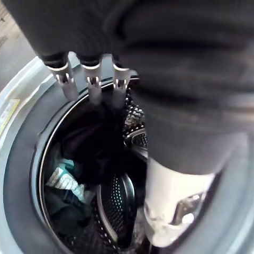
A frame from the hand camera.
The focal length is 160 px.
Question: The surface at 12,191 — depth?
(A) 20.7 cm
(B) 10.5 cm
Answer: (A)

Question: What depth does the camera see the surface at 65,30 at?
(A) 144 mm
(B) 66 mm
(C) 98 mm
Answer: (B)

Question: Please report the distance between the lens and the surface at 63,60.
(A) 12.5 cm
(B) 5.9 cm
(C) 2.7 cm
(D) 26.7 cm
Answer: (A)

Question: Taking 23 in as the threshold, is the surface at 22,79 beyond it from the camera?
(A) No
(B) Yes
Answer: (A)

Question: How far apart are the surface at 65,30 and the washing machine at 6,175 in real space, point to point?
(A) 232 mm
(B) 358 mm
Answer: (A)

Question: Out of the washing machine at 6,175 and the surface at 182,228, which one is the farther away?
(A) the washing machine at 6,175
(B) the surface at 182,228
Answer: (A)

